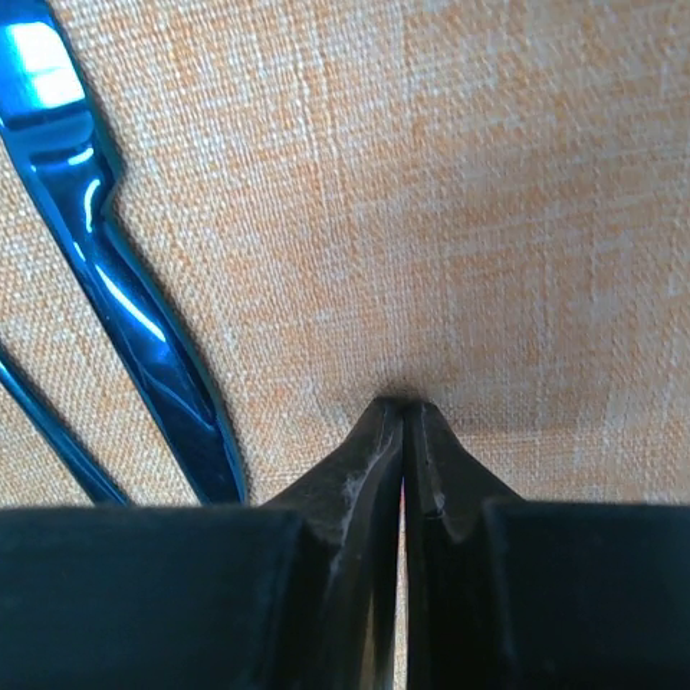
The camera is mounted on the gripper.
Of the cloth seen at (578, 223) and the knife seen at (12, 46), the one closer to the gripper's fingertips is the cloth.
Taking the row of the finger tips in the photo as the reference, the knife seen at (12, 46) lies above it.
